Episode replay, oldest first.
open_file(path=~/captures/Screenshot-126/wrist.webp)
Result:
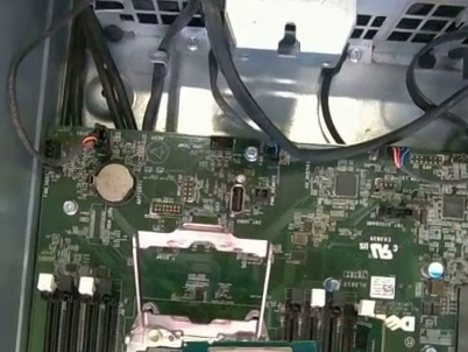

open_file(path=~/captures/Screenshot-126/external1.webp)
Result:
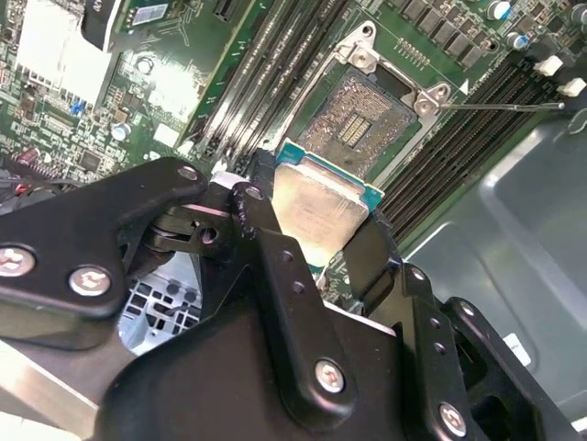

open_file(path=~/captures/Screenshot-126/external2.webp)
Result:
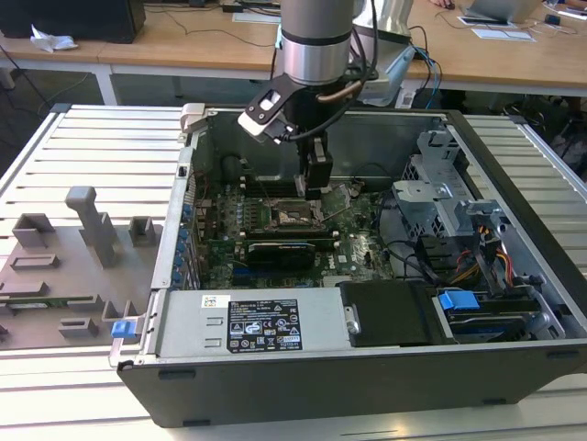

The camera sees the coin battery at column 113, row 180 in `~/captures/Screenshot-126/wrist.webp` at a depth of 24.2 cm.
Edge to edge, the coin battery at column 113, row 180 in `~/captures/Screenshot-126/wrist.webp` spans 2.2 cm.
